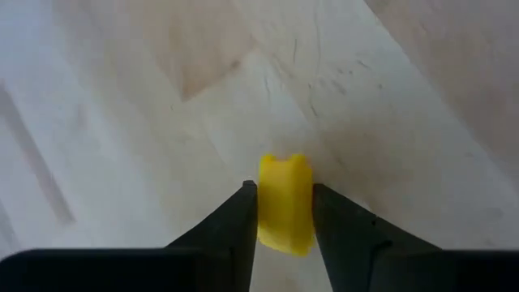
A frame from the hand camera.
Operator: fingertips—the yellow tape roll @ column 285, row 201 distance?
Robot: I'd put it at 1.3 centimeters.
